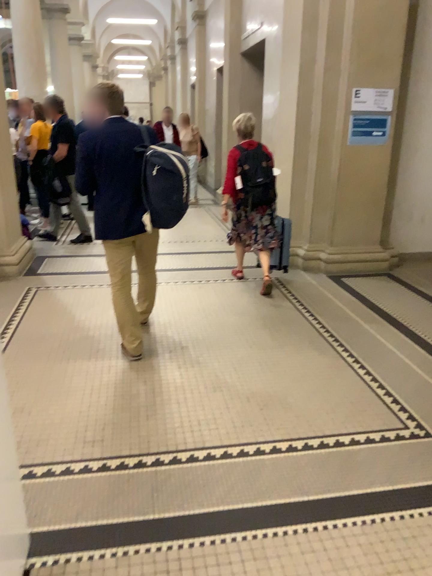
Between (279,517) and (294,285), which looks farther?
(294,285)

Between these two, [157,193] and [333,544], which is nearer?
[333,544]

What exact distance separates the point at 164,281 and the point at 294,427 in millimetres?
2568

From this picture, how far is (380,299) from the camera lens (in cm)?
437

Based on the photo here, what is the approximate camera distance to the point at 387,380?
2936mm

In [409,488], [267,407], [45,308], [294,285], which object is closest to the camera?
[409,488]

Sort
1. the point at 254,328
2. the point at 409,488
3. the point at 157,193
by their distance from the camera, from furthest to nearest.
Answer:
1. the point at 254,328
2. the point at 157,193
3. the point at 409,488

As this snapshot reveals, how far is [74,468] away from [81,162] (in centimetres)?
171

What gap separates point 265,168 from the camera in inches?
164

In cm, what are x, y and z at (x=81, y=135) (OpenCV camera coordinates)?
(-81, -90, 286)

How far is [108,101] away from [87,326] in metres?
1.66

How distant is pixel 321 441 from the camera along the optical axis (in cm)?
238

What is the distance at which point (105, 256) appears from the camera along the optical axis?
121 inches

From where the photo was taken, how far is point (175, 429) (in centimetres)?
245

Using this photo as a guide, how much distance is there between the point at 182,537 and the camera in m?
1.81

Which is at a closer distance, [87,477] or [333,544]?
[333,544]

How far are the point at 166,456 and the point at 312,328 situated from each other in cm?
182

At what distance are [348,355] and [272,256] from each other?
1.48 m

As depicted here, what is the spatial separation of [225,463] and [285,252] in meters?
2.85

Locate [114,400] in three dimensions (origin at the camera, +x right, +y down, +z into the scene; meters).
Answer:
(-0.57, 0.64, 2.69)

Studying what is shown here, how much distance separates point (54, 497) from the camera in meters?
2.00

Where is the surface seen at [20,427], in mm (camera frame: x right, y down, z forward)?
(-999, 717, 2436)

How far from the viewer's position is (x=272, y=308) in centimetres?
410
